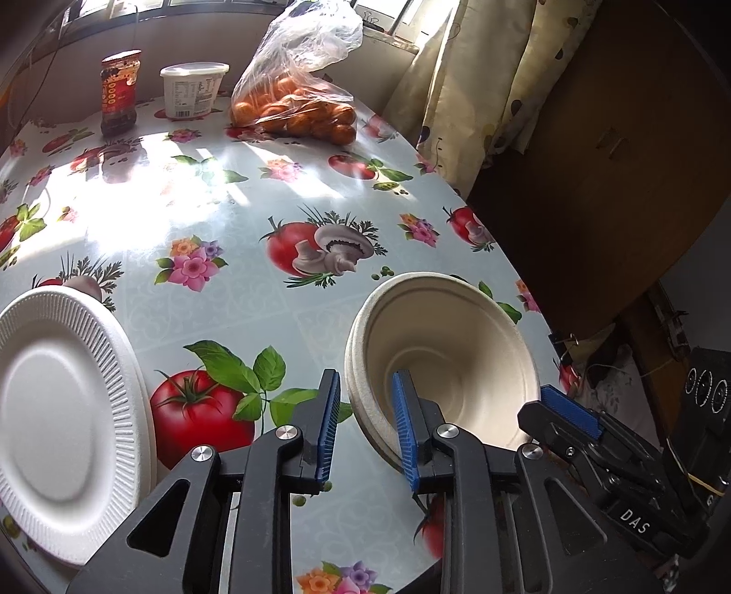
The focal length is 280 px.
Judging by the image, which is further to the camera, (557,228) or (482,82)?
(557,228)

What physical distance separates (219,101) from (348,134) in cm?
29.3

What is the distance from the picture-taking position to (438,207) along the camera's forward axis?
37.7cm

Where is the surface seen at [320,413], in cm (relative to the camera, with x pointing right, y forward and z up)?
(-1.4, 8.9, -3.6)

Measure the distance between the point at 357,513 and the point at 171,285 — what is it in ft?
0.656

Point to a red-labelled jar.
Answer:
[120, 94]

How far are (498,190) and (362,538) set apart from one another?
1.079 m

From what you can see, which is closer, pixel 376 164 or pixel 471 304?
pixel 471 304

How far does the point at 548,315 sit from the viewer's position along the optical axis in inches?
33.47

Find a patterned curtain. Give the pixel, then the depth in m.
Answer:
(475, 92), 0.418 m

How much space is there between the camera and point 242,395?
15.4 cm

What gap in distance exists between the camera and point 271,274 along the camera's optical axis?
211mm

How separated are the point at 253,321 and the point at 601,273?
3.251 ft

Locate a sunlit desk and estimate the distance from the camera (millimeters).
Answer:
[238, 311], 183 millimeters

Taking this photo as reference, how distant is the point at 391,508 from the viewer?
0.143 meters

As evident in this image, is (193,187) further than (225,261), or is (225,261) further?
(193,187)

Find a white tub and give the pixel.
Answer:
(194, 89)

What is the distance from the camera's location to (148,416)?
0.105 meters

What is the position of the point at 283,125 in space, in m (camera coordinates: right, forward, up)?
(-0.119, 0.345, 0.270)

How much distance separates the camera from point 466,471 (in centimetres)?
6.1

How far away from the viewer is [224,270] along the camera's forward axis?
0.196 metres
